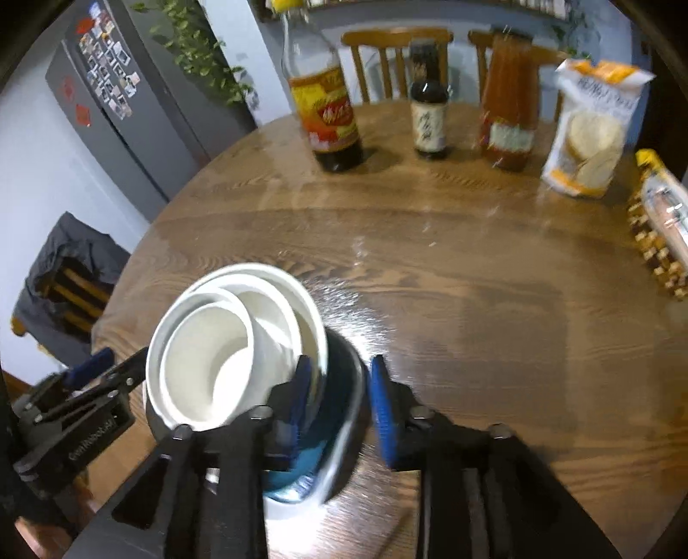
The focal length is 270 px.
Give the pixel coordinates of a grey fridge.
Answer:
(112, 108)

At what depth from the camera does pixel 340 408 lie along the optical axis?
0.164 meters

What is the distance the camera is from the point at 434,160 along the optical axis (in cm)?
29.6

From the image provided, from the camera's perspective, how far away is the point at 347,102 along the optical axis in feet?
0.800

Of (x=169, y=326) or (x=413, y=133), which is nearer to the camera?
(x=169, y=326)

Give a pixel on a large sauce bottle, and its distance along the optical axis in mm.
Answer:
(331, 116), 248 mm

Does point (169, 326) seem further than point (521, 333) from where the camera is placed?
No

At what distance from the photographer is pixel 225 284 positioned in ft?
0.514

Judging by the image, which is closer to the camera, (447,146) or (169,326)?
(169,326)

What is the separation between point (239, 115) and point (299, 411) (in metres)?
1.447

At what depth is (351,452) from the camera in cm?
16.3

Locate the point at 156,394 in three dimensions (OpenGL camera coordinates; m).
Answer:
(-0.119, -0.064, -0.130)

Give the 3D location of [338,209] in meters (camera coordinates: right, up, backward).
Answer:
(-0.004, 0.093, -0.283)

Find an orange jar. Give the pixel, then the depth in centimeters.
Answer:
(510, 112), 19.6 centimeters

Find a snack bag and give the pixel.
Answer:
(594, 129)

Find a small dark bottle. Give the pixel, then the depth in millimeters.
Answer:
[428, 121], 249 millimeters

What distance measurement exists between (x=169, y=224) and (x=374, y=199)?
0.347 metres

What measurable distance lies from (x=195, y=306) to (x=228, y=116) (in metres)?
1.300

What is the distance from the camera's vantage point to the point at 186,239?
33.2 centimetres

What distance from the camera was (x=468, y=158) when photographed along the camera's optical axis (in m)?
0.287

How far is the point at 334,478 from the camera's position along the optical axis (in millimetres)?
148

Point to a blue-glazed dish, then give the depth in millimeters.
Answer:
[327, 452], 150 millimeters

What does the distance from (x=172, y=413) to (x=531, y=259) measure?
1.011 ft
